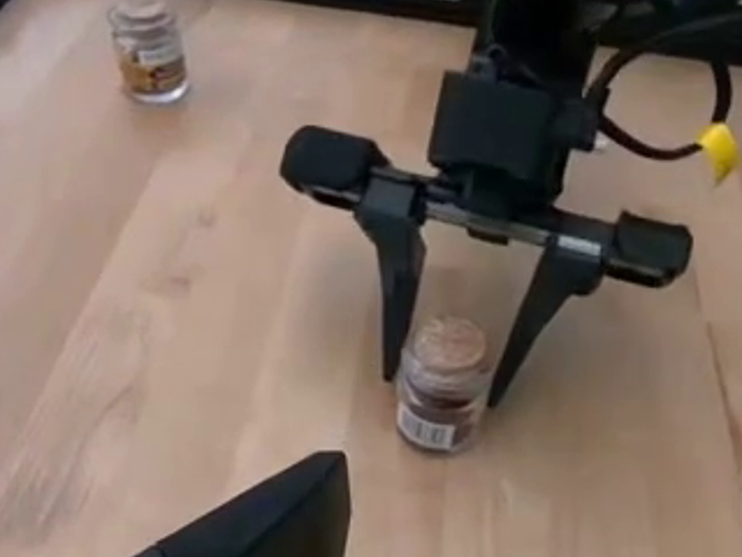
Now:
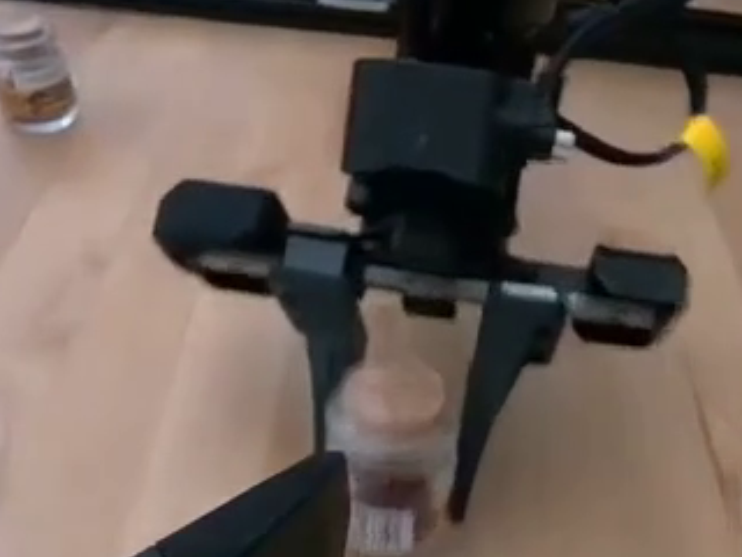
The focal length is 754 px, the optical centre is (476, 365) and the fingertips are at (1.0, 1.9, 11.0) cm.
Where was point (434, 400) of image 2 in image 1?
[478, 351]
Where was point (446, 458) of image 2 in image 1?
[484, 387]
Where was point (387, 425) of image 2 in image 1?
[442, 368]
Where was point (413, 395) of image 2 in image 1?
[463, 348]
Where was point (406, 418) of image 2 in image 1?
[457, 364]
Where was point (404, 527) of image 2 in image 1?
[447, 435]
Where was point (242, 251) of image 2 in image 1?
[339, 188]
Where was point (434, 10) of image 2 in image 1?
[514, 27]
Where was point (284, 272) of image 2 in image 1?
[364, 208]
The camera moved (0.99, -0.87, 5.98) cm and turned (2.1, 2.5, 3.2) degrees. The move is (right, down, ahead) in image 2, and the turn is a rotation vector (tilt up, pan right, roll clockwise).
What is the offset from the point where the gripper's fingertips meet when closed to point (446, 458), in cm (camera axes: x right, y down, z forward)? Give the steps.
Match in image 1: (484, 387)
Lens distortion: small
With the camera's turn undone = (484, 387) rotated by (-2.1, -2.5, -3.2) degrees = (453, 415)
Disparity in y = 415 - 458 = -43 px
Pixels from centre = 415 - 365 = 50 px
Depth = (focal length * move down - pixels from centre * move ahead) / disparity = (754 * (-0.87) - 50 * 5.98) / (-43) = (-655.98 - 299) / (-43) = -954.98 / (-43) = 22.2 cm
Right of the camera = (x - centre x) * depth / focal length = (446 - 476) * 22.2 / 754 = -0.9 cm
Down from the camera = (y - centre y) * depth / focal length = (458 - 365) * 22.2 / 754 = 2.7 cm
From the fingertips = (right, down, depth) - fingertips = (-0.9, 2.7, 22.2) - (1.0, 1.9, 11.0) = (-1.9, 0.8, 11.2) cm
Between the fingers? no
